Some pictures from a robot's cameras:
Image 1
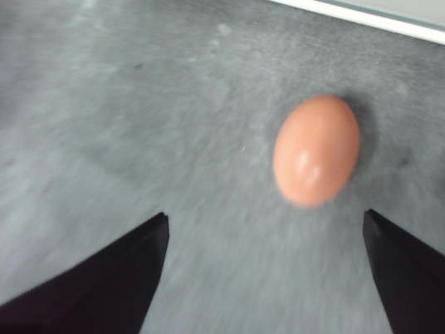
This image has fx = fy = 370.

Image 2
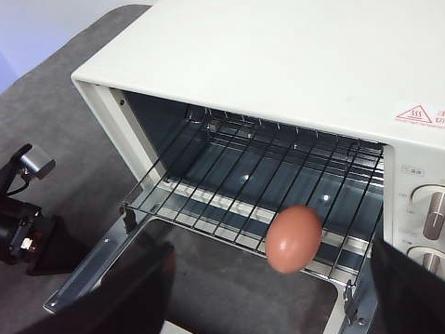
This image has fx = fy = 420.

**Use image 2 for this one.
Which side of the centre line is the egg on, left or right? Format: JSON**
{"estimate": "right"}

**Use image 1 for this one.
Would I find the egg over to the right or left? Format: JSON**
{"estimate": "right"}

